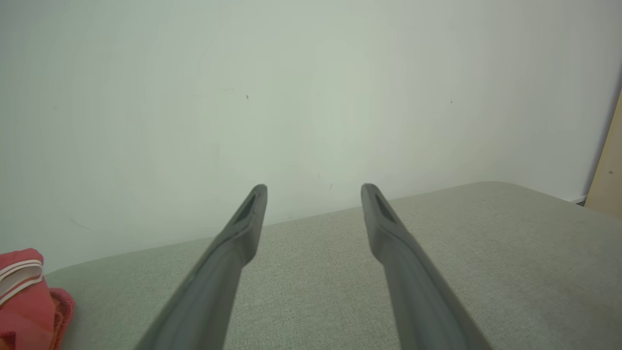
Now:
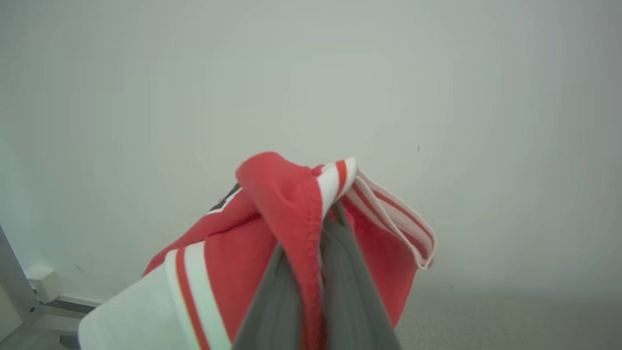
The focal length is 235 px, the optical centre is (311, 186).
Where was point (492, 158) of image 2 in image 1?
[319, 80]
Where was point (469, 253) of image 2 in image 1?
[329, 168]
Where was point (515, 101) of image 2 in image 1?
[322, 28]
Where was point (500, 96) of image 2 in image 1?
[308, 25]
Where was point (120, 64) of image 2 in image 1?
out of view
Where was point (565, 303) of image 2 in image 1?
[418, 191]
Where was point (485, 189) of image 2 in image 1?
[323, 109]
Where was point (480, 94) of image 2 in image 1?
[291, 25]
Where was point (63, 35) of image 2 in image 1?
out of view
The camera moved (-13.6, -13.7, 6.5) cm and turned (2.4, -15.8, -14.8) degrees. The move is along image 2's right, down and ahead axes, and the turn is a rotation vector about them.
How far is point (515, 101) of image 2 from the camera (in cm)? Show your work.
Match in image 1: (322, 28)
Lens distortion: too large to triangulate
Depth by eye ≈ 43.0 cm
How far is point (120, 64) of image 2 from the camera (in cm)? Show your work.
Match in image 1: out of view, so can't triangulate
Depth by eye ≈ 45.2 cm
